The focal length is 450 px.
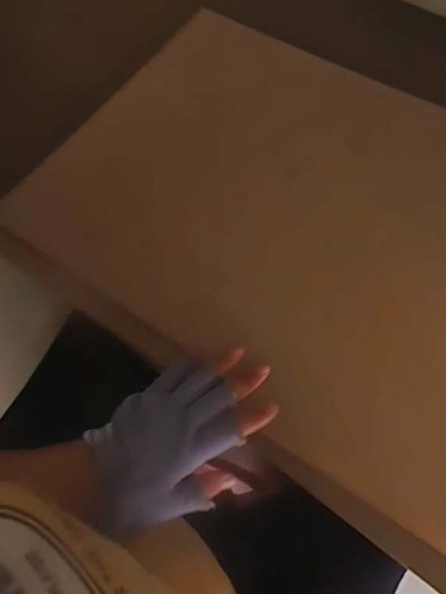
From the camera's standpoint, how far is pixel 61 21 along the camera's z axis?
863mm

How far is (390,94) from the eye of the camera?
51.3 centimetres

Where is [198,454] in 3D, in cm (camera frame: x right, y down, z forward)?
(-1.5, 11.4, 37.3)

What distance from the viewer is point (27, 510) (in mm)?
272

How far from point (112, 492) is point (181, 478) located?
0.049 meters

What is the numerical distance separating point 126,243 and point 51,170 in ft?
0.386

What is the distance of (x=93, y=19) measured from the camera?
86.4cm

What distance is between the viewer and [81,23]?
87.0 centimetres

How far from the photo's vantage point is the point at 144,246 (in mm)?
565

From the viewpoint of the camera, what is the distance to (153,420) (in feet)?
1.267

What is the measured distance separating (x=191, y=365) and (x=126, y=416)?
64mm

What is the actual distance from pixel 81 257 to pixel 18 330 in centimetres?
83.3

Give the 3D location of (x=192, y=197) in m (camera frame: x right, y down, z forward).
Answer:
(-0.034, -0.133, 0.559)

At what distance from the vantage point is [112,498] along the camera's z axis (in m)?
0.358

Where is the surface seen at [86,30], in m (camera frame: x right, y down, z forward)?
(-0.275, -0.557, 0.883)

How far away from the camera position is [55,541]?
0.265 metres
